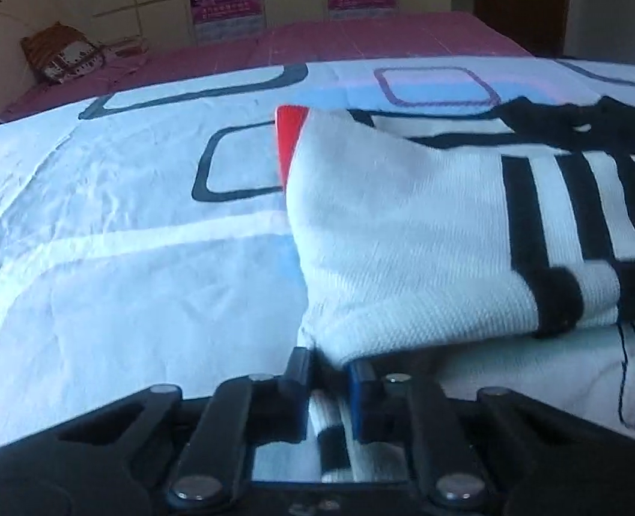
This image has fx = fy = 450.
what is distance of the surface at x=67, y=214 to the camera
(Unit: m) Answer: 0.264 m
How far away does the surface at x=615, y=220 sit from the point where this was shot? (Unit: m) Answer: 0.191 m
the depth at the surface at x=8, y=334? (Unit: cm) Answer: 18.4 cm
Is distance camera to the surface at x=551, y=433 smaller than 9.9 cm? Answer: yes
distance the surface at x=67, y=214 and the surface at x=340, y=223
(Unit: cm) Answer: 18.6 cm
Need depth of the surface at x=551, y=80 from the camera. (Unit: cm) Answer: 40.6 cm
